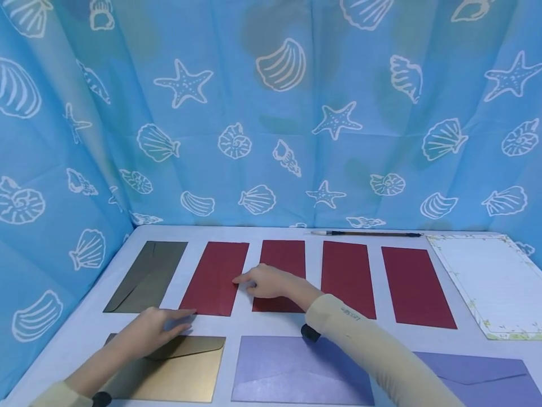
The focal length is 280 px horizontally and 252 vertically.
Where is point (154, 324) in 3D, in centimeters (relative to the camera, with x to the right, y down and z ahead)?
(-19.2, 22.0, 46.8)

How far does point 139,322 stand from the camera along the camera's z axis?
467mm

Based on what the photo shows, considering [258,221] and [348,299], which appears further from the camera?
[258,221]

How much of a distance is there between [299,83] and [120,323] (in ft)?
2.040

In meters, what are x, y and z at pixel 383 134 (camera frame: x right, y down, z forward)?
(0.233, -0.159, 0.573)

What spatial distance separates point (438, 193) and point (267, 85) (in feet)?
1.587

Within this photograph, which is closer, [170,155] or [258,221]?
[170,155]

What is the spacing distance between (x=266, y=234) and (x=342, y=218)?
20.9cm

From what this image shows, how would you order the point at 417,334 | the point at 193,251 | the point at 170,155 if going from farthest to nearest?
the point at 193,251, the point at 170,155, the point at 417,334

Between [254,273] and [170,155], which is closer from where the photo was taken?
[254,273]

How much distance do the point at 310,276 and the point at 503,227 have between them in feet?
1.780

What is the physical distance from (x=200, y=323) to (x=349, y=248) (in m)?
0.389

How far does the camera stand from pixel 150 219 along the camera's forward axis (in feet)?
2.598

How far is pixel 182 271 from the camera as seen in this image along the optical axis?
0.655 metres

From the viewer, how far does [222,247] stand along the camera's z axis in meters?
0.719

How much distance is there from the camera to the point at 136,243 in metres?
0.741

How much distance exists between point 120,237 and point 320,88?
1.999 feet

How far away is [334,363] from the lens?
47.2 cm

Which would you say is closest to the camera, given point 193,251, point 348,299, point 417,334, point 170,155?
point 417,334

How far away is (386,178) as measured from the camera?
2.103 ft

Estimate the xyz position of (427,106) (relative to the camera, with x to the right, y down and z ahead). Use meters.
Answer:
(0.301, -0.207, 0.527)

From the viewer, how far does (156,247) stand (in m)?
0.724

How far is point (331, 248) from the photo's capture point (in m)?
0.695
